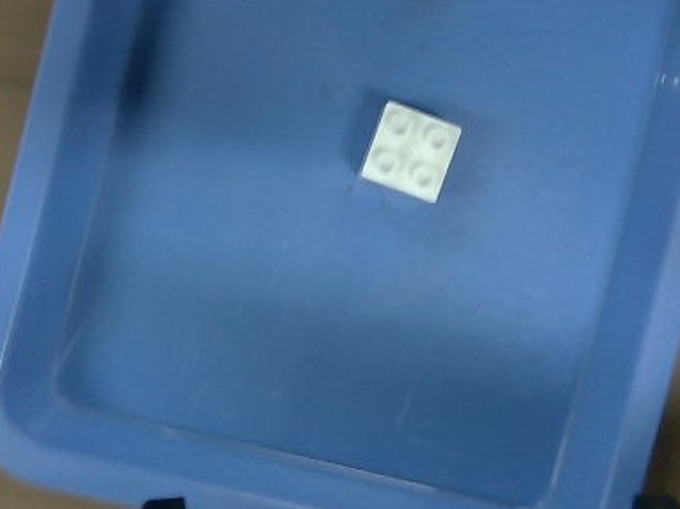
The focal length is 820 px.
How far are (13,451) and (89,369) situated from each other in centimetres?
5.1

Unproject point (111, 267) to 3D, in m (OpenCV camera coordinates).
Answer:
(-0.100, 0.006, 0.362)

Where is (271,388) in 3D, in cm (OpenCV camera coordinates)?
(-3.0, 5.9, 36.8)

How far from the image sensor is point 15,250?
1.082 feet

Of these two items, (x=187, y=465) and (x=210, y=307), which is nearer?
(x=187, y=465)

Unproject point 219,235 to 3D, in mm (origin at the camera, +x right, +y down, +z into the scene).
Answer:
(-53, -8, 363)

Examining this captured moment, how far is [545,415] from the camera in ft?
1.233

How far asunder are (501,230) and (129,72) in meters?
0.178

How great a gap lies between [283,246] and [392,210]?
51mm

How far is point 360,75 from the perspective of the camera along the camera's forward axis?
14.20 inches

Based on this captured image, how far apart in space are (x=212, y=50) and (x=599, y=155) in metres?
0.179

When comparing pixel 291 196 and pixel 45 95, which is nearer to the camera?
pixel 45 95

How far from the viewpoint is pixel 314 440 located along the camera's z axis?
368 millimetres

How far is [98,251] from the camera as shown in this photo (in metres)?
0.361

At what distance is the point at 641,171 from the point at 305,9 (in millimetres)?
165

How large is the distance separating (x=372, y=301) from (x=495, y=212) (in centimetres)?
6.8

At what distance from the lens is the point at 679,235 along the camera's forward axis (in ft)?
1.114

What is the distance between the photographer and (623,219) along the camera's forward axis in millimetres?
367

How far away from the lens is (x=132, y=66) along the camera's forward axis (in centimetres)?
35.4

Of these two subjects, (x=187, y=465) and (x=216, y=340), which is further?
(x=216, y=340)

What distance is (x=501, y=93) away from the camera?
0.364 m
